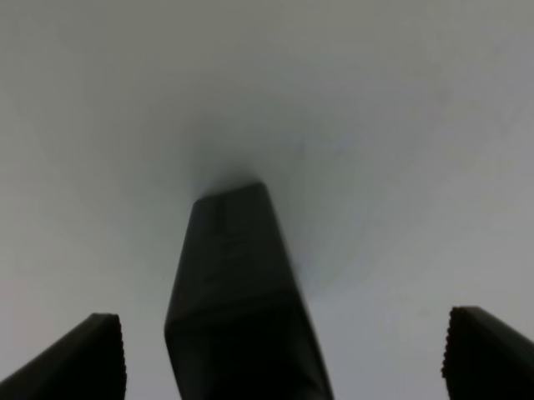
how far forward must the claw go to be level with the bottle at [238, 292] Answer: 0.8 cm
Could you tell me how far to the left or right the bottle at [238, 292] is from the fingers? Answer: Left 1.2 cm
